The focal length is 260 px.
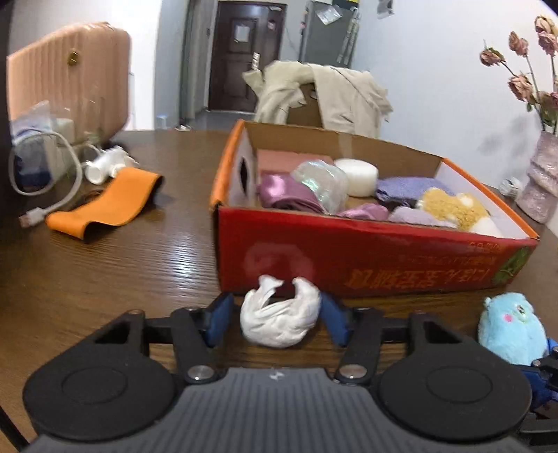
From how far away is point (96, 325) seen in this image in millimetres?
133

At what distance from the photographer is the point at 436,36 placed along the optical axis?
902mm

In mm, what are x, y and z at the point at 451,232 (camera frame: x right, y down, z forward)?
(121, 0, 154)

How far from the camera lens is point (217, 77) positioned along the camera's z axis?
152.14 inches

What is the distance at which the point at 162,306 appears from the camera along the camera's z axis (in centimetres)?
15.8

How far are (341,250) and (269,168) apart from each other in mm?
166

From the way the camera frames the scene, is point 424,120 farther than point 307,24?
No

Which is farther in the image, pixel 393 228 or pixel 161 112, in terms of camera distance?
pixel 161 112

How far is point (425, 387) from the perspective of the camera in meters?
0.04

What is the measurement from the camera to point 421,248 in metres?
0.15

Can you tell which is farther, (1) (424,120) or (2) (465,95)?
(1) (424,120)

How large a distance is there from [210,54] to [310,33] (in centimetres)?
227.2

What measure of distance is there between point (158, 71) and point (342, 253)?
9.285 ft

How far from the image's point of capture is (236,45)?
3.55m

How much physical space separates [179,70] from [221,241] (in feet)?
11.32

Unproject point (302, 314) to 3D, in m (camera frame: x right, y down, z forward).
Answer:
(0.014, 0.046, 0.142)

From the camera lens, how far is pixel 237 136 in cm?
24.6

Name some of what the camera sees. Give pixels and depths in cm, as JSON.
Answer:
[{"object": "red cardboard box", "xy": [366, 258], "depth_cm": 15.5}]
